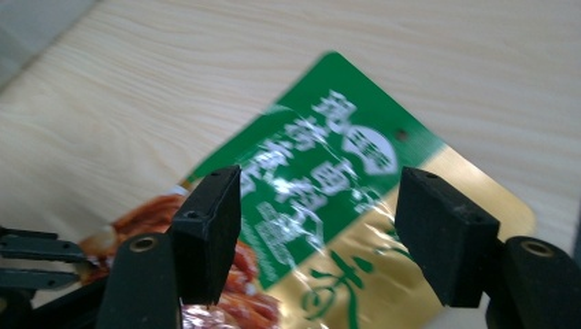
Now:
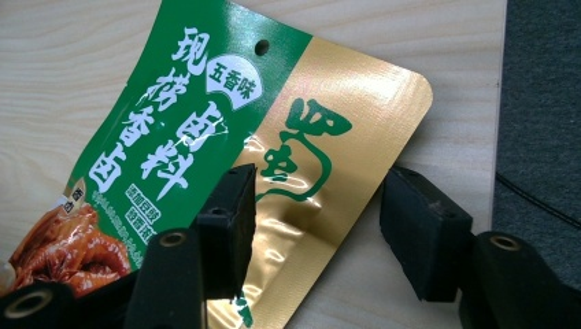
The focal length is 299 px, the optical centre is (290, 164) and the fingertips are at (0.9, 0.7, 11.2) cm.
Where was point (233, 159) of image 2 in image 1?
[362, 213]
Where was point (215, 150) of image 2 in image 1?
[347, 200]
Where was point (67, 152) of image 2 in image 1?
[186, 148]
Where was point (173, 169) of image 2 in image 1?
[307, 203]
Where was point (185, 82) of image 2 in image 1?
[324, 135]
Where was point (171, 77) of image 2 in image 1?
[310, 125]
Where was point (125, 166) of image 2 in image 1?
[259, 185]
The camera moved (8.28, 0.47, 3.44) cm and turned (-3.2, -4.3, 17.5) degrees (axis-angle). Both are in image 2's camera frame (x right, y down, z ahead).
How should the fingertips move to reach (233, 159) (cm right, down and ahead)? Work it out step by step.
In image 1: (362, 213)
Lens distortion: small
Without the rotation = (362, 213) rotated by (3.2, 4.3, -17.5) degrees = (395, 169)
Parallax in x = 395 - 233 = 162 px
Pixels from centre = 395 - 290 = 105 px
Depth = (focal length * move right - pixels from centre * move ahead) / parallax = (299 * 8.28 - 105 * 3.44) / 162 = (2475.72 - 361.2) / 162 = 2114.52 / 162 = 13.1 cm
Right of the camera = (x - centre x) * depth / focal length = (233 - 290) * 13.1 / 299 = -2.5 cm
Down from the camera = (y - centre y) * depth / focal length = (159 - 164) * 13.1 / 299 = -0.2 cm
Offset = (right, down, depth) - fingertips = (-2.5, -0.2, 13.1) - (0.9, 0.7, 11.2) = (-3.4, -0.9, 1.9) cm
Would closing now pinch that exact spot? no
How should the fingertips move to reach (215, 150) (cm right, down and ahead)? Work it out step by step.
In image 1: (347, 200)
Lens distortion: small
Without the rotation = (347, 200) rotated by (3.2, 4.3, -17.5) degrees = (376, 161)
Parallax in x = 376 - 215 = 161 px
Pixels from centre = 376 - 290 = 86 px
Depth = (focal length * move right - pixels from centre * move ahead) / parallax = (299 * 8.28 - 86 * 3.44) / 161 = (2475.72 - 295.84) / 161 = 2179.88 / 161 = 13.5 cm
Right of the camera = (x - centre x) * depth / focal length = (215 - 290) * 13.5 / 299 = -3.4 cm
Down from the camera = (y - centre y) * depth / focal length = (150 - 164) * 13.5 / 299 = -0.6 cm
Offset = (right, down, depth) - fingertips = (-3.4, -0.6, 13.5) - (0.9, 0.7, 11.2) = (-4.3, -1.3, 2.3) cm
Would closing now pinch that exact spot? no
